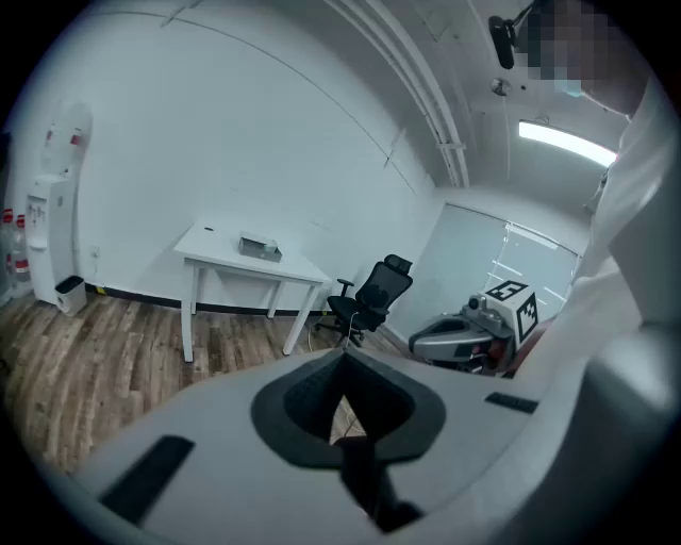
**Need the farther of the surface at (x=347, y=151) and the surface at (x=454, y=166) from the camera.**
surface at (x=454, y=166)

**Depth estimate for the surface at (x=415, y=132), please. Give it in m.**
1.46

**What's farther from the viewpoint: the surface at (x=432, y=282) or the surface at (x=293, y=330)?**
surface at (x=432, y=282)

